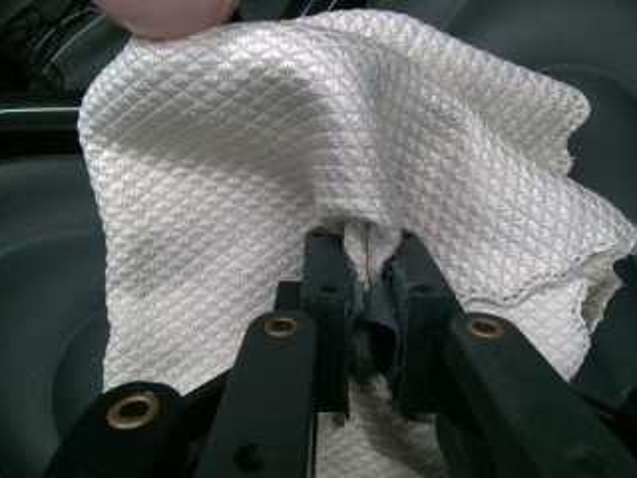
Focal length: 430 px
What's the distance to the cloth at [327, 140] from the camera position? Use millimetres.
about 98 mm
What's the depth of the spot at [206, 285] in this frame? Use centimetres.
about 12.9 cm
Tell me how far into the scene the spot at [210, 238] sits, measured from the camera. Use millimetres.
about 127 mm
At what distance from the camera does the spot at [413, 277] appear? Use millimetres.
about 84 mm
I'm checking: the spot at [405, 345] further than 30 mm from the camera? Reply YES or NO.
YES
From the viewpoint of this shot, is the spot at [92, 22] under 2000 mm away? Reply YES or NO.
YES
